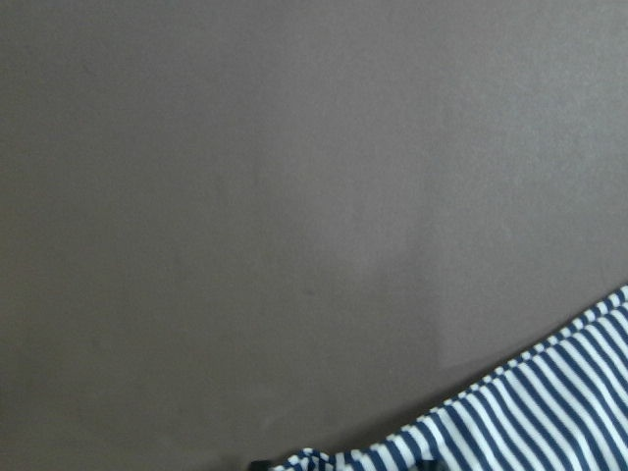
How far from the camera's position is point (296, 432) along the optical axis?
0.532 feet

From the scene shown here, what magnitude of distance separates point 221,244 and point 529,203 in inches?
4.65

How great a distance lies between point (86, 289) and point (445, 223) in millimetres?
131

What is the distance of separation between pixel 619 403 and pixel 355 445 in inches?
3.93

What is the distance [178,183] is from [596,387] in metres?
0.17

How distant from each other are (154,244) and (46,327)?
45mm

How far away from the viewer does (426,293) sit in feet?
0.56

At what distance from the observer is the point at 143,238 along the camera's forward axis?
16.0cm

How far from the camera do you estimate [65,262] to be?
0.516ft

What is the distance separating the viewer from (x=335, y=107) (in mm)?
170

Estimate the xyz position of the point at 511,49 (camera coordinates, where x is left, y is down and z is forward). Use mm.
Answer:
(-77, -74, 179)

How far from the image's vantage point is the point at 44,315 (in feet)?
0.51

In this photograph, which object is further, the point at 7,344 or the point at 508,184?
the point at 508,184

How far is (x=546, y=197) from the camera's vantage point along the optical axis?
0.582 ft

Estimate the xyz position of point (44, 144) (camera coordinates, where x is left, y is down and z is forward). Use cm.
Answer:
(9.4, -3.3, 15.8)

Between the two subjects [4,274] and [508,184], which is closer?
[4,274]

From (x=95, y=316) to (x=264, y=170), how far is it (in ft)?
0.26

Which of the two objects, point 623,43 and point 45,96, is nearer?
point 45,96

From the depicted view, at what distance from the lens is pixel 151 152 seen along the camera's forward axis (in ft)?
0.53

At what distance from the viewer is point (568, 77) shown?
0.593 ft

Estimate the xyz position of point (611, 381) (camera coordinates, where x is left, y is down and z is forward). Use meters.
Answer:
(-0.112, 0.054, 0.171)
